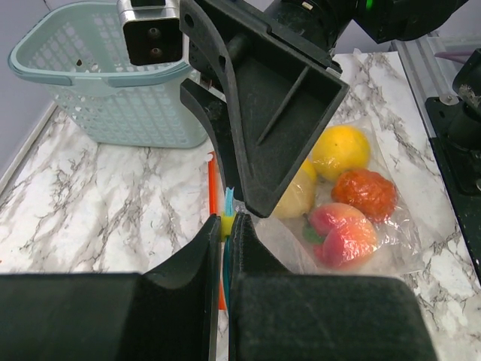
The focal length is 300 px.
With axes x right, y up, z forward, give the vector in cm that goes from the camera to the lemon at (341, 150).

13.0, 4.6, 39.1

